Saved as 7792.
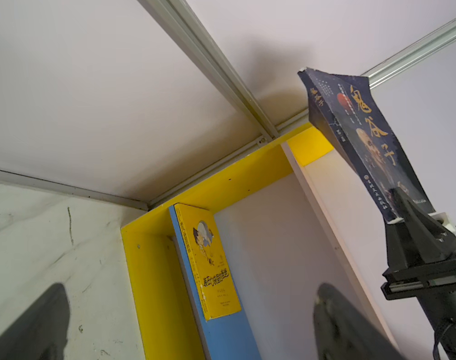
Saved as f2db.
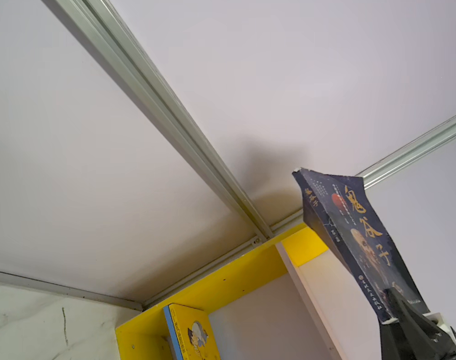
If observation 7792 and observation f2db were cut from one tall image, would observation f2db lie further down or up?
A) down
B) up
B)
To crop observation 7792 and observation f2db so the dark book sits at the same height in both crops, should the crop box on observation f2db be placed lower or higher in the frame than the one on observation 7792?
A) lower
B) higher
A)
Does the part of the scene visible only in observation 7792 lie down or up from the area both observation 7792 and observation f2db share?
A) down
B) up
A)
